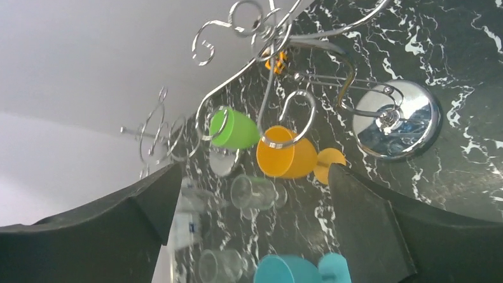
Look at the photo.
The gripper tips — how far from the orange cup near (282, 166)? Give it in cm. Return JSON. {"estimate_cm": 32.1}
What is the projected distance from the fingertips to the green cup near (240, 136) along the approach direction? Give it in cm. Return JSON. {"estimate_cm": 27.5}
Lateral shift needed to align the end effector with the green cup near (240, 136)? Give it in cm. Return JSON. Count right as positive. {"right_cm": -2.5}
